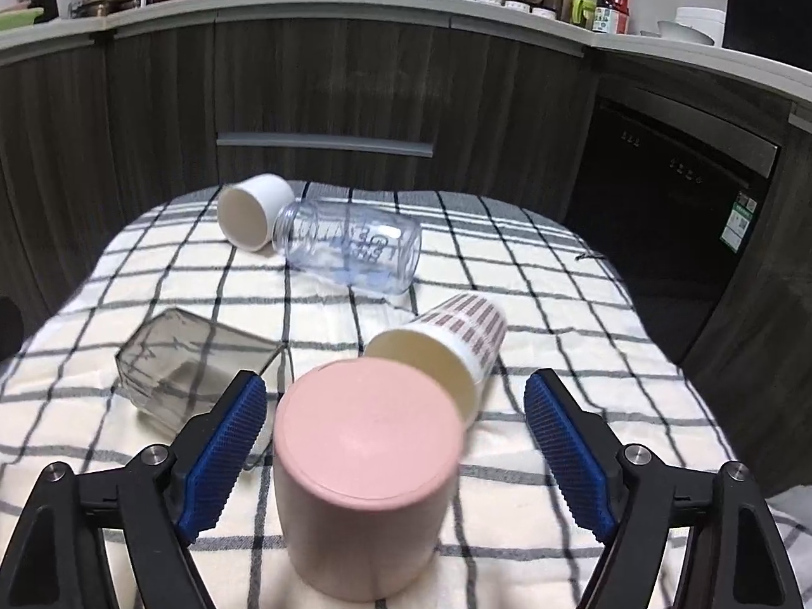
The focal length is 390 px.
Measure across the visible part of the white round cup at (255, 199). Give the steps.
Real size ≈ 8.2 cm
Edges: (232, 243), (269, 173)
Size in pixels = √((269 − 232)² + (243 − 173)²) = 79 px
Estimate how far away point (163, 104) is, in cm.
88.6
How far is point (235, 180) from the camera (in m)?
1.024
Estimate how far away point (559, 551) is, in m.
0.158
